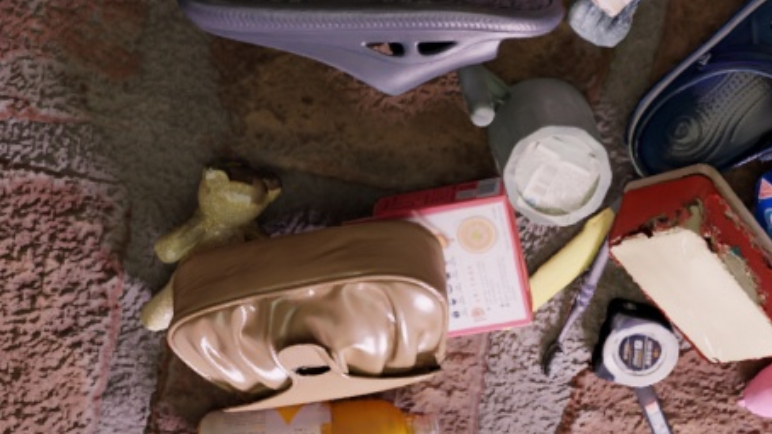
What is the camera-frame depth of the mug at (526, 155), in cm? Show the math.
Opposite edges: (483, 65), (559, 226)
True size across the view ≈ 13.1 cm
Apparent size = sqrt((559 - 483)^2 + (226 - 65)^2) = 178 px
Focal length ≈ 1560 px
Distance = focal length * true size / apparent size = 1560 * 13.1 / 178 = 114.8 cm
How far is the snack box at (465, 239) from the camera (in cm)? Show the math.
Opposite edges: (440, 187), (468, 334)
True size across the view ≈ 11.7 cm
Apparent size = sqrt((468 - 440)^2 + (334 - 187)^2) = 150 px
Distance = focal length * true size / apparent size = 1560 * 11.7 / 150 = 121.7 cm
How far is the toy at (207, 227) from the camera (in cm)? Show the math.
Opposite edges: (253, 172), (147, 329)
True size across the view ≈ 14.3 cm
Apparent size = sqrt((253 - 147)^2 + (329 - 172)^2) = 189 px
Distance = focal length * true size / apparent size = 1560 * 14.3 / 189 = 118.0 cm
